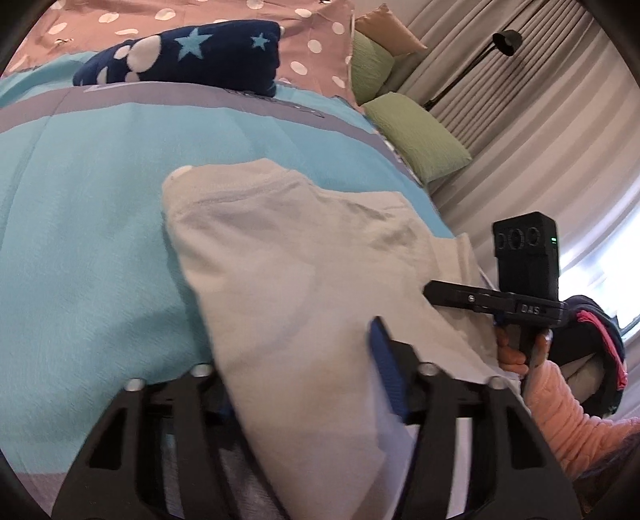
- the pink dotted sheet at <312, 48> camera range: 67.1 cm.
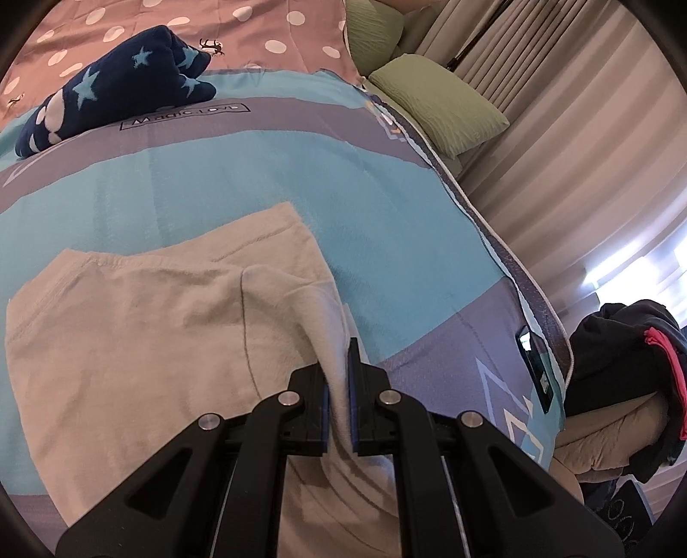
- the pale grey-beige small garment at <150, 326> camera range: 11.1 cm.
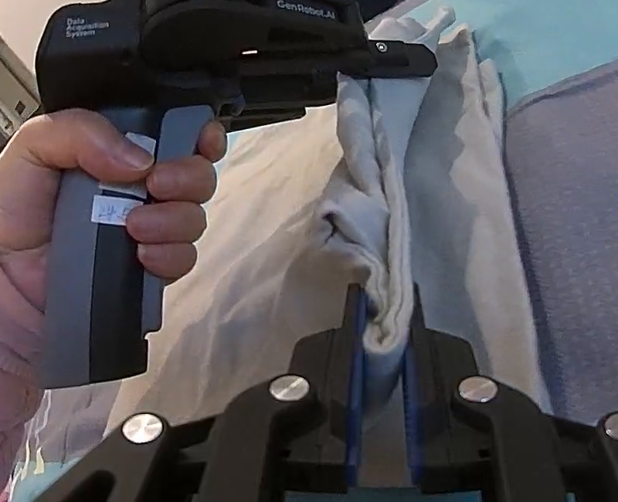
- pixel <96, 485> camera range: 6.8 cm.
